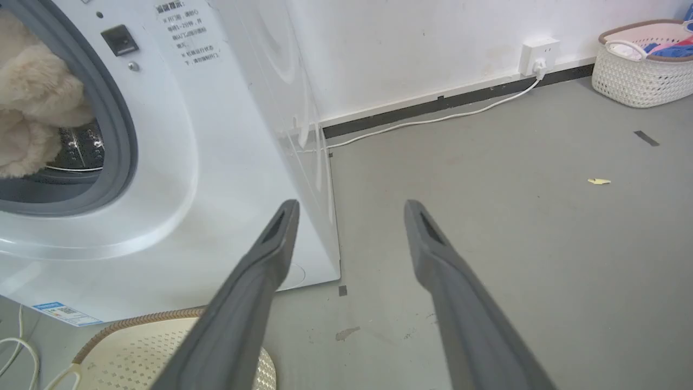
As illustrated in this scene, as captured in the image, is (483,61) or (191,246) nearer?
(191,246)

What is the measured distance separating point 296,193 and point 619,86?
3.145ft

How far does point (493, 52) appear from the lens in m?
0.759

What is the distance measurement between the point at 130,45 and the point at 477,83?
86.9 centimetres

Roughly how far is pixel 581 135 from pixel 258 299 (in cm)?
90.3

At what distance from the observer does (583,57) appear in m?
0.799

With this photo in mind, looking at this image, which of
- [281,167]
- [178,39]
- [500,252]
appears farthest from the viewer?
[500,252]

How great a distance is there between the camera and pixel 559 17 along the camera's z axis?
0.711 metres

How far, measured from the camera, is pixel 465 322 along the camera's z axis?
6.4 centimetres

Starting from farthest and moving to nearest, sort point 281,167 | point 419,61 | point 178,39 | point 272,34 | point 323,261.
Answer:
point 419,61, point 323,261, point 272,34, point 281,167, point 178,39

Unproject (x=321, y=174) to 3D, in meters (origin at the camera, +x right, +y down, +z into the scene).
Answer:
(-0.050, -0.041, 0.569)

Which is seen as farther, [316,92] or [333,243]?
[316,92]

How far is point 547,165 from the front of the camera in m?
0.633

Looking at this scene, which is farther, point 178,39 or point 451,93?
point 451,93

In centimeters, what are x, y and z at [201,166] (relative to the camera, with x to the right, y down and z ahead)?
(-16.1, -3.0, 29.6)

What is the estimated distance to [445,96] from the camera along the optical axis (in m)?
0.830

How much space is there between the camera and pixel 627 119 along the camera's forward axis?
2.212 ft

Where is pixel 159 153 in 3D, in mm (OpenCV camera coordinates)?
(-214, -46, 303)

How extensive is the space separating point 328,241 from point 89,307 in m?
0.505

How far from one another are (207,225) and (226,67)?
0.728 ft

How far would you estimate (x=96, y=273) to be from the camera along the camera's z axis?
42.1cm

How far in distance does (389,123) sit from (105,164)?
755 millimetres

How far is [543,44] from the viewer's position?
0.736 meters
